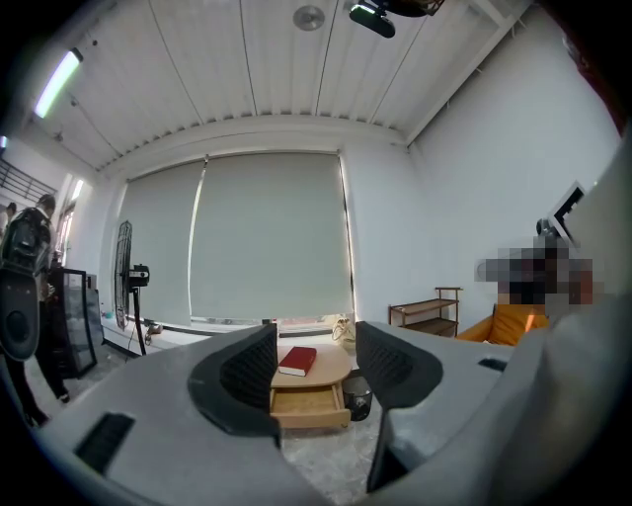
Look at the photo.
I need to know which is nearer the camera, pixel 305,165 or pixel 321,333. pixel 321,333
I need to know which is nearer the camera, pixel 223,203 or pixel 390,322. pixel 390,322
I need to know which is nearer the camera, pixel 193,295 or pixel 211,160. pixel 193,295
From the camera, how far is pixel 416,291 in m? 1.40 metres
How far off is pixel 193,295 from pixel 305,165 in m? 1.99 metres
